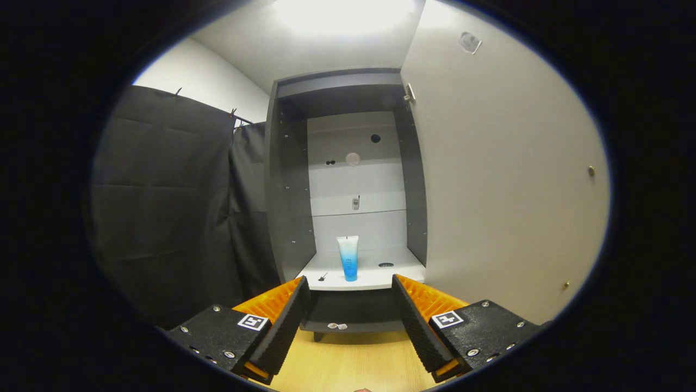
Q1. Report the depth value at the surface at [481, 129].
A1. 152 mm

Q2. what is distance between the open cabinet @ [288, 218] and the surface at [464, 251]
A2. 394 mm

